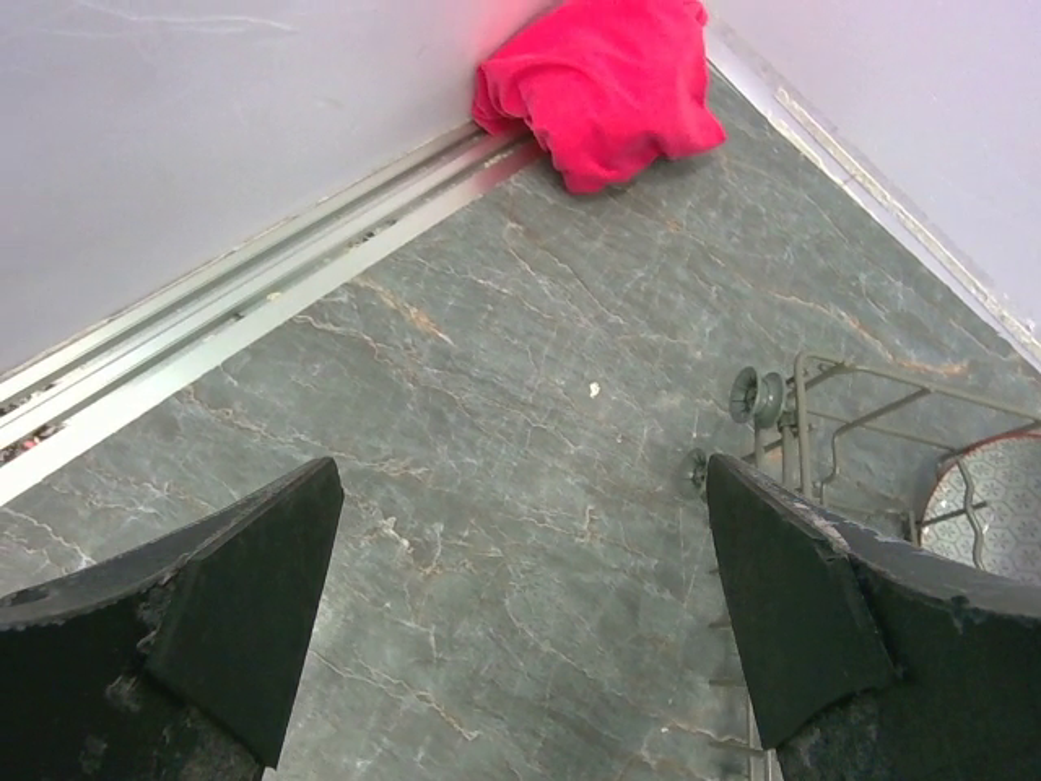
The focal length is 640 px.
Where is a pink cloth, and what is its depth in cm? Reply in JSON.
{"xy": [605, 77], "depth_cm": 40.7}
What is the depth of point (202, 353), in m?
0.344
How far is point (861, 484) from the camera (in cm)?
42.6
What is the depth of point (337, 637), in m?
0.302
